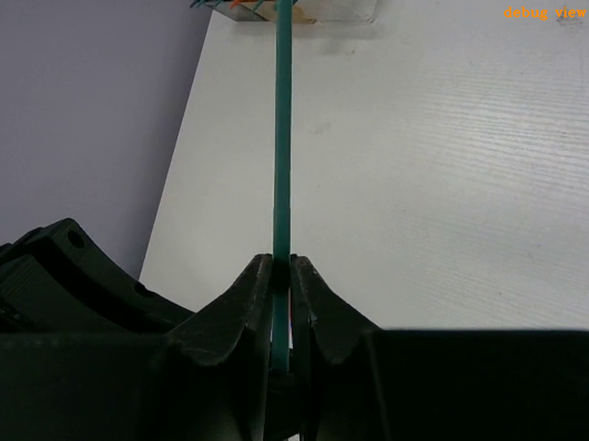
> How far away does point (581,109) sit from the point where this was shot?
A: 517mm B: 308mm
B
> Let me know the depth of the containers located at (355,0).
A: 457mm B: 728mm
A
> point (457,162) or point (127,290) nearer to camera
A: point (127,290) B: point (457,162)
A
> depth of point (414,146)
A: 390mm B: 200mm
A
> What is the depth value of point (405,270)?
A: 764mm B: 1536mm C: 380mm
C
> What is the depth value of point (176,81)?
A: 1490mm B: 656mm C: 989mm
B
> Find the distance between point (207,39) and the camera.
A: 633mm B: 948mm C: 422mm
A
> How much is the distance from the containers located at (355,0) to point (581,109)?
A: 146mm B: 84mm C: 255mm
C
